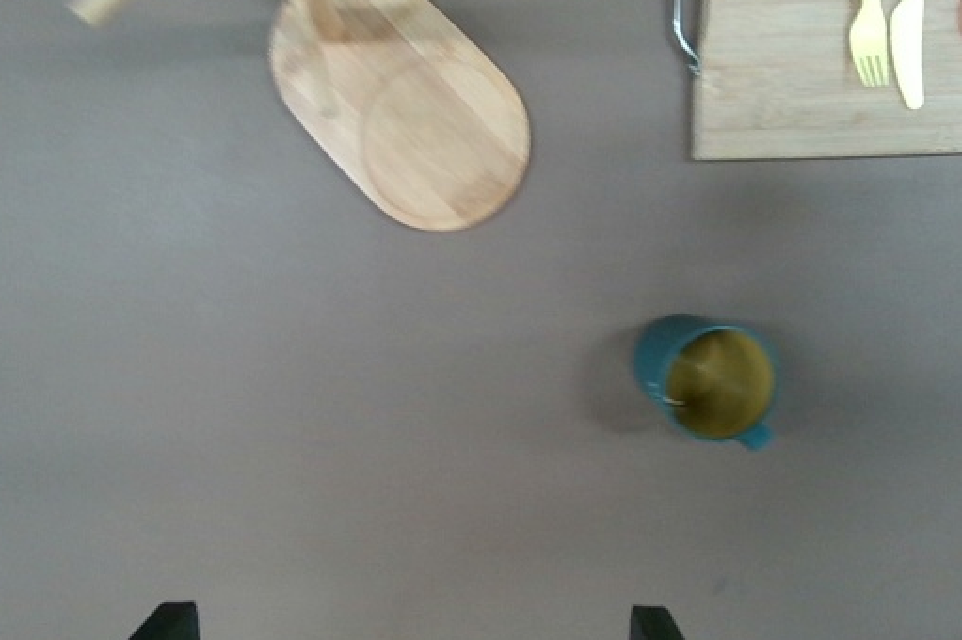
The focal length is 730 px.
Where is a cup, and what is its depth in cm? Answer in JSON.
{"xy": [706, 371], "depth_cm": 58.7}
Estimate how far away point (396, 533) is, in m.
0.625
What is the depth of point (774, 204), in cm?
57.3
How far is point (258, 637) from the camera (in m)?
0.644
